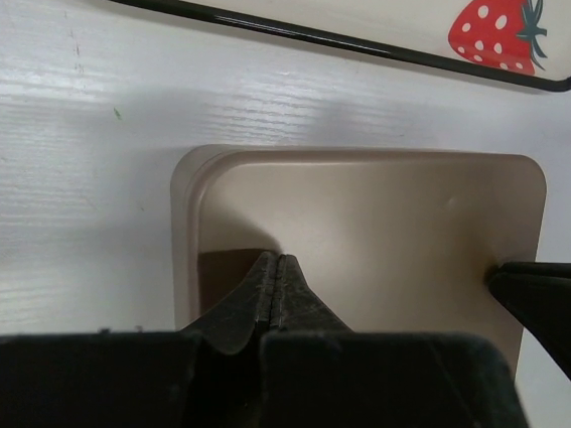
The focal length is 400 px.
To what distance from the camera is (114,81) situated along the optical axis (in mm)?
176

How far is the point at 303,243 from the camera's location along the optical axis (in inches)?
6.01

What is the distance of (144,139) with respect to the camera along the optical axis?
0.19 m

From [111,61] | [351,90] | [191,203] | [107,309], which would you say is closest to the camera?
[191,203]

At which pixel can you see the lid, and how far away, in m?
(372, 223), 0.163 m

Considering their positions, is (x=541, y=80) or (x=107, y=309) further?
(x=541, y=80)

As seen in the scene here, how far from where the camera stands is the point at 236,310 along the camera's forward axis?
3.53 inches

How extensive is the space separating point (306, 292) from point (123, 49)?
14.1 centimetres

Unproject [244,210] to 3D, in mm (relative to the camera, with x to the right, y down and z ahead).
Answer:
(-15, -1, 142)

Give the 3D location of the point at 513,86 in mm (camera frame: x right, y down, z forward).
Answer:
(154, -86, 261)

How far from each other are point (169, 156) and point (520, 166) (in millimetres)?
171

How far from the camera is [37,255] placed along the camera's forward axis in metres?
0.18

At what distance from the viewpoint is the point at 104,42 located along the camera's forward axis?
6.77 inches

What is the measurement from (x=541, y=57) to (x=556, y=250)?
0.503 feet

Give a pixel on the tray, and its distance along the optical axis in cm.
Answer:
[322, 2], 20.0 cm

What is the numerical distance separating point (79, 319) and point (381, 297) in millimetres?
144

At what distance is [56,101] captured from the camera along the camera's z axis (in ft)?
0.56

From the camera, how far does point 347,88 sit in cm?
21.8

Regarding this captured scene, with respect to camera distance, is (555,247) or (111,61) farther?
(555,247)
